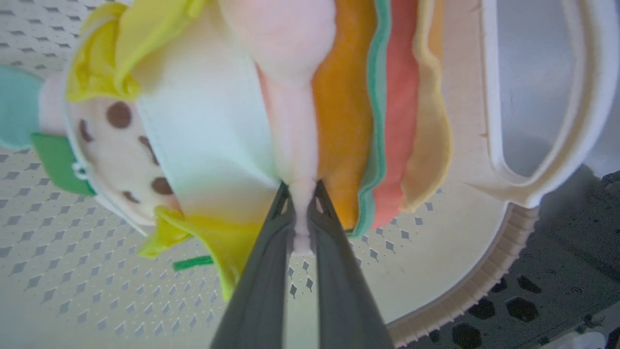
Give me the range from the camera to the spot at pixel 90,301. 16.5 centimetres.
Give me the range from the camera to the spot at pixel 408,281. 15.3 centimetres.
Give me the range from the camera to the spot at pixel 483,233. 12.8 centimetres.
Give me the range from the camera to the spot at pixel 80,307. 15.8 centimetres.
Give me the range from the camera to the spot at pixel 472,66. 11.2 centimetres.
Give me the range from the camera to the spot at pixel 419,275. 15.1 centimetres.
